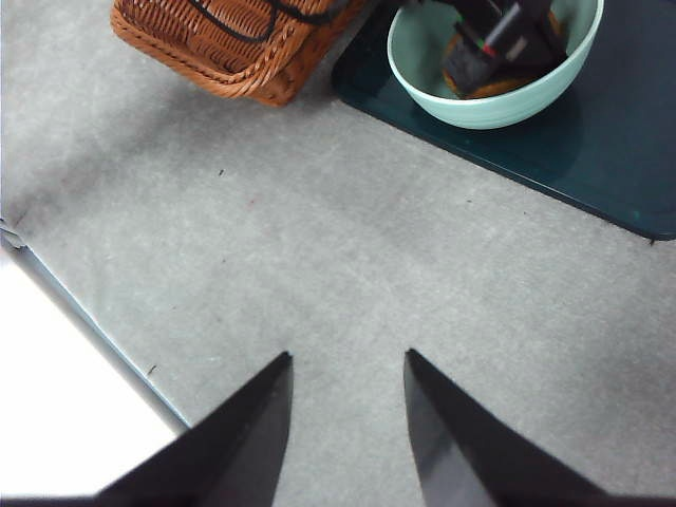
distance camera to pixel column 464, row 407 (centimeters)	9.0
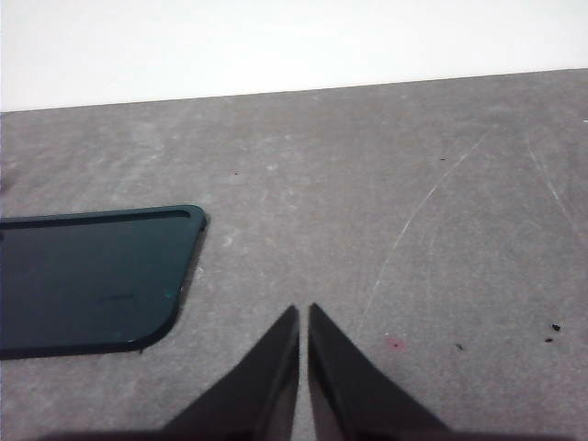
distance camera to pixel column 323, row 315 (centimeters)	11.2
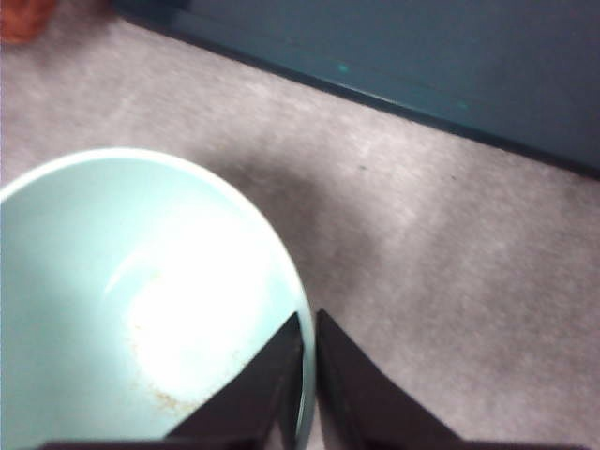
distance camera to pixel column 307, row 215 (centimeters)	16.8
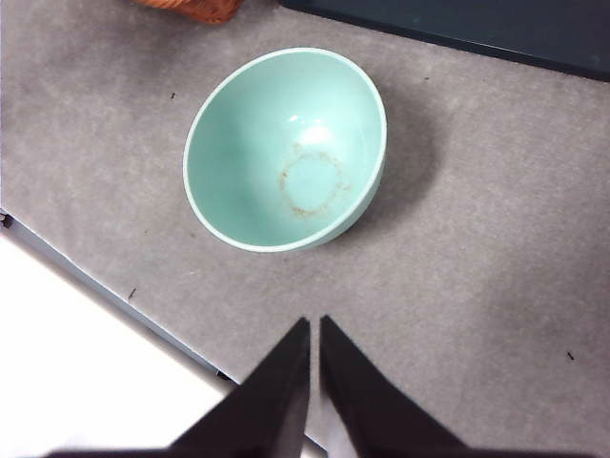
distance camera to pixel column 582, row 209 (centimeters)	22.9
